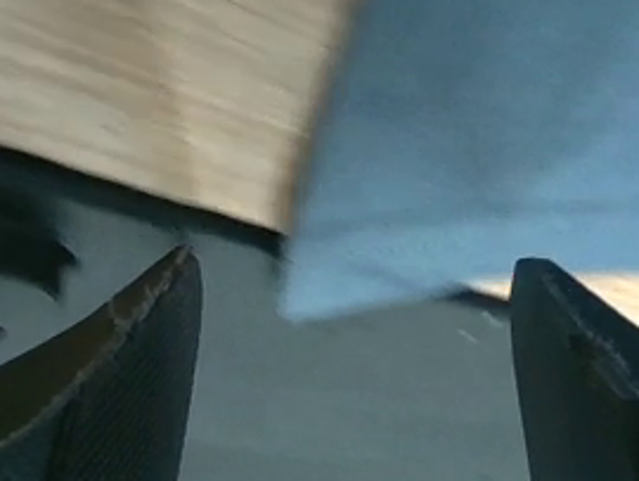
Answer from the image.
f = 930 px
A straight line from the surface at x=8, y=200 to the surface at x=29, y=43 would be 31 millimeters long.
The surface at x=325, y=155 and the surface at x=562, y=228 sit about 51 millimeters from each other.
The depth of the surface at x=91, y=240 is 148 millimeters.
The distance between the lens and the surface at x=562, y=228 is 166 millimeters.
